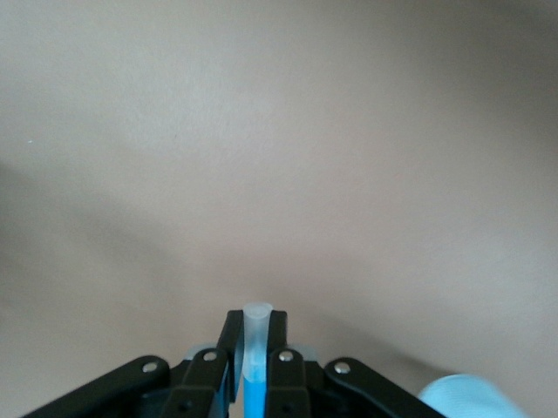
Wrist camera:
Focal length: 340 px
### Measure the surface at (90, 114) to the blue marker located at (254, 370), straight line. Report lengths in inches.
10.6 inches.

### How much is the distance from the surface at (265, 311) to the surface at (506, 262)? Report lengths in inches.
9.7 inches.

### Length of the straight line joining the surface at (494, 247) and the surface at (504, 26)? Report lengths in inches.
7.6 inches.

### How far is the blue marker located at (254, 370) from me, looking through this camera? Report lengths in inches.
6.2 inches.

